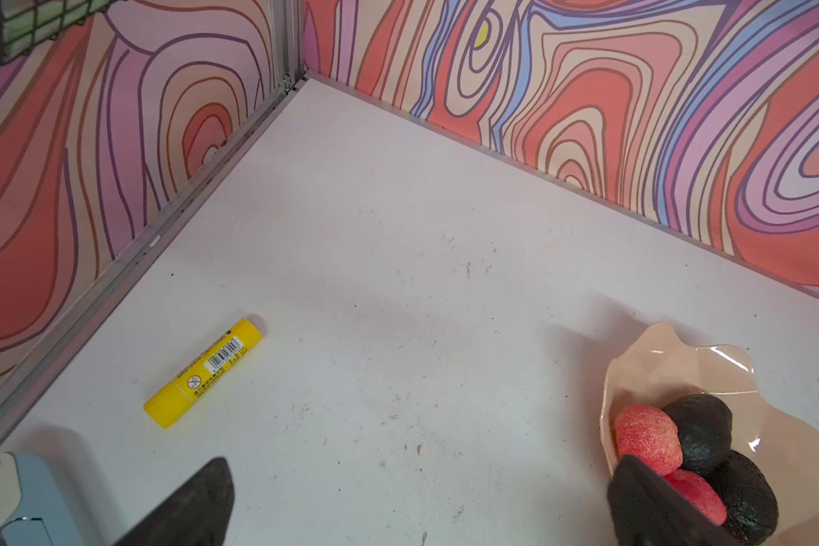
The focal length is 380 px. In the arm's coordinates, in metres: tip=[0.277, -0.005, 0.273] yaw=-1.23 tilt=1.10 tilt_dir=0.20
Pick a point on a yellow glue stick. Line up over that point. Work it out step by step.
Yellow glue stick: at (194, 380)
Where the gripper would land: (331, 532)
Offset right in the picture ≈ -0.124 m
Offset up in the picture ≈ 0.097 m
Picture right, in the arm's axes = (cos(yaw), sin(yaw)) = (cos(-1.23), sin(-1.23)) = (0.334, -0.942)
Picture up, in the arm's axes = (-sin(yaw), cos(yaw)) = (0.942, 0.334)
Move = offset right · picture right + offset up · picture up = -0.124 · (0.334, -0.942) + 0.097 · (0.942, 0.334) = (0.050, 0.149) m
New position = tip + move = (0.277, -0.005) + (0.050, 0.149) = (0.327, 0.144) m
Distance to move = √(0.050² + 0.149²) = 0.157 m
Lined up before moving (within 0.02 m)? 0.157 ≥ 0.02, so no
